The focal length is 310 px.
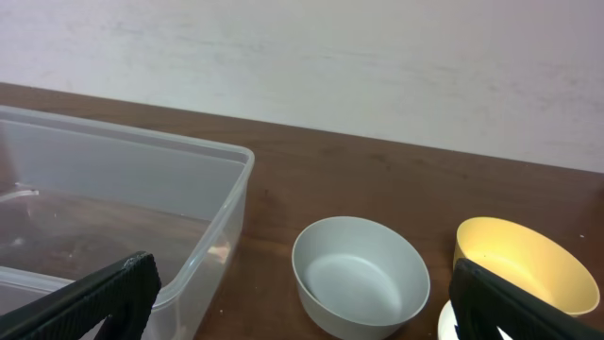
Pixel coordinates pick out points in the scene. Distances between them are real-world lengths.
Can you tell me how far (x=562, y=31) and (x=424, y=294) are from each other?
1.657 ft

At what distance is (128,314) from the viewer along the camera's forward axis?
84 mm

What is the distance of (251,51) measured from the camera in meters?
0.55

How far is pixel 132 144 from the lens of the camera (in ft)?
1.06

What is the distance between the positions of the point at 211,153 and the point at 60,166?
0.639ft

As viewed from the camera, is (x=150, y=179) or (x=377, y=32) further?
(x=377, y=32)

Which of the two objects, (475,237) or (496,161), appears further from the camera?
(496,161)

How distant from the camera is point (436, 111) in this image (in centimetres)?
56.8

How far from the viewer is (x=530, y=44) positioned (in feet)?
1.62

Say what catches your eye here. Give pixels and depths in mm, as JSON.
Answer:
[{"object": "grey bowl", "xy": [359, 274], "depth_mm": 311}]

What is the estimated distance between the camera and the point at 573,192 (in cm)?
51.3

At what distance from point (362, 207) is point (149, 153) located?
10.58 inches

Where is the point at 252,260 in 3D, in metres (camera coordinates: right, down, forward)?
(-0.048, 0.094, 0.314)

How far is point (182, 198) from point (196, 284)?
157 millimetres

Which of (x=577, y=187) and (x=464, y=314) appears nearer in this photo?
(x=464, y=314)

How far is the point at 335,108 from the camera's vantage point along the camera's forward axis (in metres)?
0.59

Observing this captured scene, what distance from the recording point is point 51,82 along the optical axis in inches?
24.70

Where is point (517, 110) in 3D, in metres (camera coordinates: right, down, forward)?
(0.396, -0.105, 0.550)
